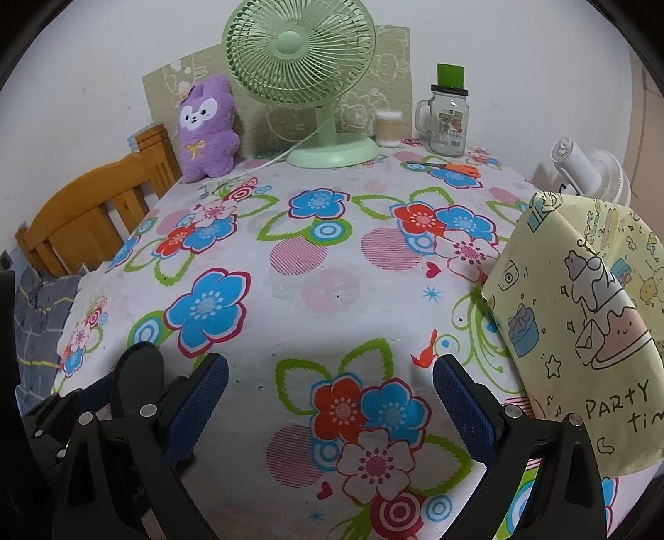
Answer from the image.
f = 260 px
Operator: What's the distance to the spot at pixel (x=427, y=200) from the camera position?
Robot: 28.6 centimeters
Operator: Judging from the image, how far is the cotton-swab tub at pixel (x=388, y=127) from the purple plush toy at pixel (x=206, y=129)?
Robot: 34.7 centimeters
Operator: how far away is the purple plush toy at pixel (x=206, y=129) from the camera in this shot
Robot: 36.7 centimeters
Operator: The cotton-swab tub at pixel (x=388, y=127) is how far from the camera?
Robot: 42.0 centimeters
